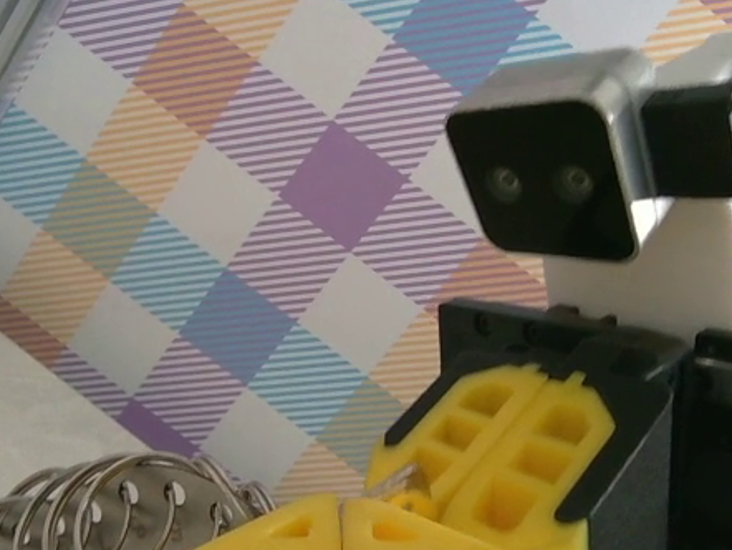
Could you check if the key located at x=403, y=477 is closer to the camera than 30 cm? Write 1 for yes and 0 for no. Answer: 1
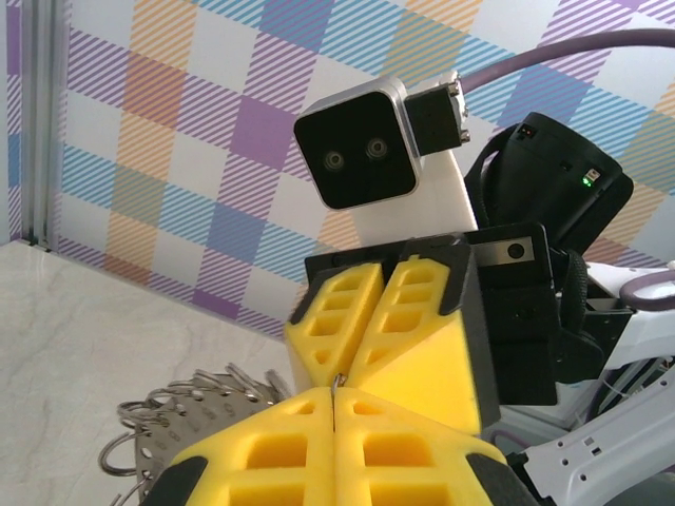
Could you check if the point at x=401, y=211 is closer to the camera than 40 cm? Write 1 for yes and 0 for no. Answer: 1
